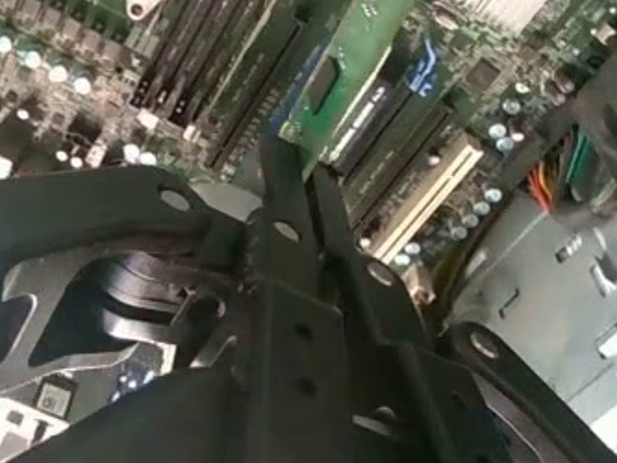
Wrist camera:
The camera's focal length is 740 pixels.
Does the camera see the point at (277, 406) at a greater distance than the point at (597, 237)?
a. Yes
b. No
b. No
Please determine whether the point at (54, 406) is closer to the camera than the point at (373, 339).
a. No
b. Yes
a. No
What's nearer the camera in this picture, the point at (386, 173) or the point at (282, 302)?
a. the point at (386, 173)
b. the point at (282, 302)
b. the point at (282, 302)
